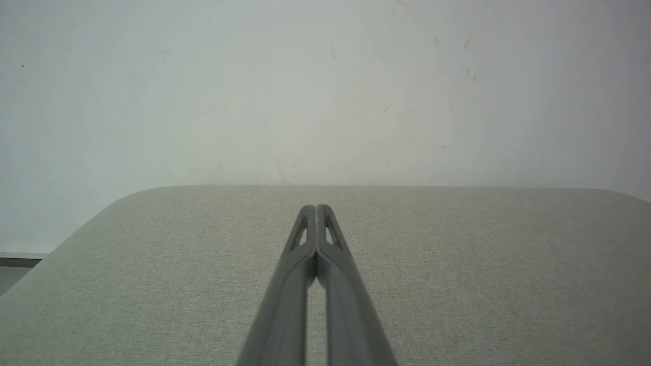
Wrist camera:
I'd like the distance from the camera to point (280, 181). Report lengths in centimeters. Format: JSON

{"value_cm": 62.5}

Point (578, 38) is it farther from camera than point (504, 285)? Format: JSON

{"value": true}

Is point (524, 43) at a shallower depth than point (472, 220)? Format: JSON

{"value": false}

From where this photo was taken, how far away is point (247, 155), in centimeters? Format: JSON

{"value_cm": 58.8}

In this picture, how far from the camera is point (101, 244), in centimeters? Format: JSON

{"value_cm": 32.2}

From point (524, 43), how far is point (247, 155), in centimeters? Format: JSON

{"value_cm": 62.7}

